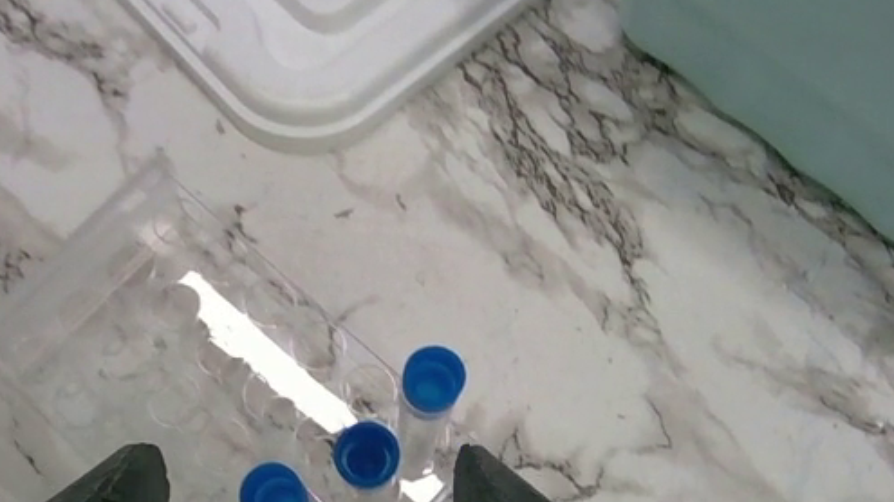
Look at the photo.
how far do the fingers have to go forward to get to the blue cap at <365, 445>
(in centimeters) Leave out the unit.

0.7

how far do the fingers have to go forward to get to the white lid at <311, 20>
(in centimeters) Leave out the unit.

18.0

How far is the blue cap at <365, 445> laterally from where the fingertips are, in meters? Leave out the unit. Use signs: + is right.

+0.011

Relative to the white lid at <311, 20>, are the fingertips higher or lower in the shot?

lower

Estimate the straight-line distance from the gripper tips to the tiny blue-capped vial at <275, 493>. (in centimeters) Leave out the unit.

1.0

